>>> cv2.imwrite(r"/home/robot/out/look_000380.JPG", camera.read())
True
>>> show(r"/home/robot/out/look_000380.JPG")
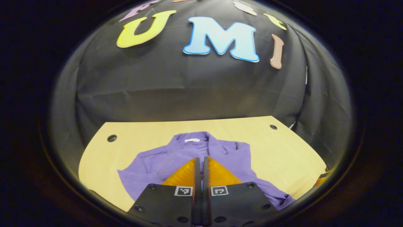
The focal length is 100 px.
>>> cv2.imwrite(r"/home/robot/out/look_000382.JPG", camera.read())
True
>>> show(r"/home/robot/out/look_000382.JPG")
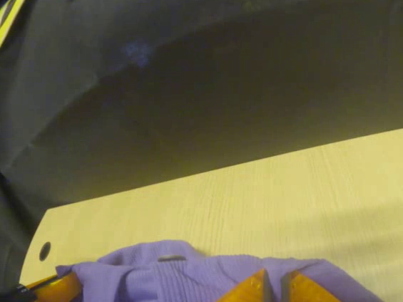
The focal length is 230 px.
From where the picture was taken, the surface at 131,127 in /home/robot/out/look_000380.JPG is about 42.0 cm away.
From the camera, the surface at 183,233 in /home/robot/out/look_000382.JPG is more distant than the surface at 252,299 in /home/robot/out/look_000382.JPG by 14.8 cm.
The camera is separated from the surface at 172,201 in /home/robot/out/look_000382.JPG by 29.6 cm.
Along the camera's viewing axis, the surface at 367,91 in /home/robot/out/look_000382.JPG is 19.3 cm out.
